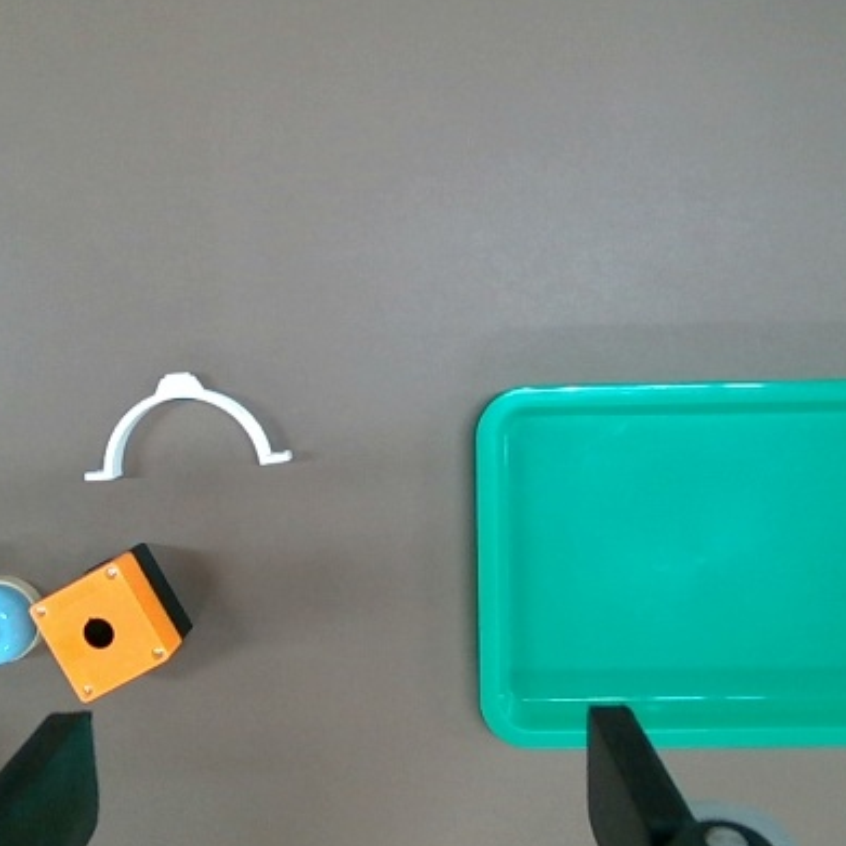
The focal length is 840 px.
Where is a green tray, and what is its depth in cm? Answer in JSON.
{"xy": [717, 557], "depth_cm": 61.3}
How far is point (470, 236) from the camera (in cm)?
60.1
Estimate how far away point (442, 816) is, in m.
0.642
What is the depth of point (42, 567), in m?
0.636
